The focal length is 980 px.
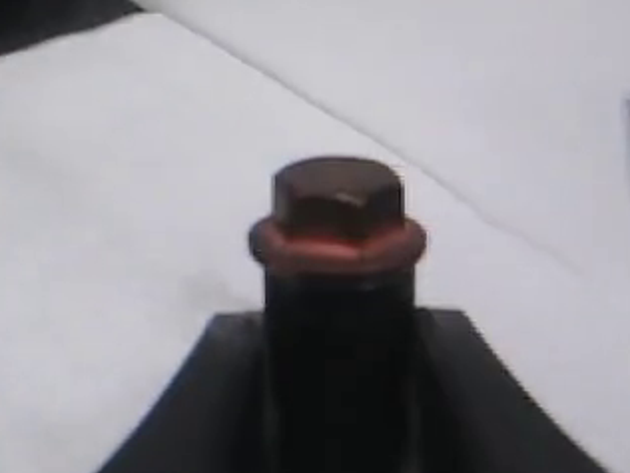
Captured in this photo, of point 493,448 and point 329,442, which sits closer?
point 493,448

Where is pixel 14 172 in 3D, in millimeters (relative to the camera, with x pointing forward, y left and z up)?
(510, 154, 33)

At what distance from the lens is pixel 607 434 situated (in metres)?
0.505

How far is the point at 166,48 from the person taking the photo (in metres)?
0.659

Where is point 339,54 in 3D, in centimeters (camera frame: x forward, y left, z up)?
(61.7, -1.6, 11.5)

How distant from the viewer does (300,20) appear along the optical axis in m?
0.623

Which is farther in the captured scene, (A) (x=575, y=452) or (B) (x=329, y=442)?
(B) (x=329, y=442)

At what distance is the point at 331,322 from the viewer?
0.344 feet

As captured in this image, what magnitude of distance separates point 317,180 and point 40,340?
1.171ft

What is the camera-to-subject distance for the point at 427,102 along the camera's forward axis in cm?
59.5

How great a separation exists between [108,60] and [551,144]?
28.1cm

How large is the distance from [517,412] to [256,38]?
0.579 m

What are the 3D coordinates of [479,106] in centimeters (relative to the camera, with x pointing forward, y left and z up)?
(57.5, -9.7, 7.6)

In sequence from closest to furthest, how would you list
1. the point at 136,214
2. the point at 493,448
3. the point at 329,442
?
the point at 493,448 → the point at 329,442 → the point at 136,214

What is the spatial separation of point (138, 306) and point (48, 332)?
0.046 m

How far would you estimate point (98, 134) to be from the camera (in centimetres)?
56.1

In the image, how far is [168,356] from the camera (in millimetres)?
458

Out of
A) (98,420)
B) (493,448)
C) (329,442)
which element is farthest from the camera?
(98,420)

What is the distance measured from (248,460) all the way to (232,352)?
1.1cm

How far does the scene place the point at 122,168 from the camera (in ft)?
1.791

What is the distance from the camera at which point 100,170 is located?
53.8cm

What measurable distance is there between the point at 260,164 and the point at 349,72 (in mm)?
85

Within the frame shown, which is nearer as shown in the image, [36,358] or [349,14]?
[36,358]
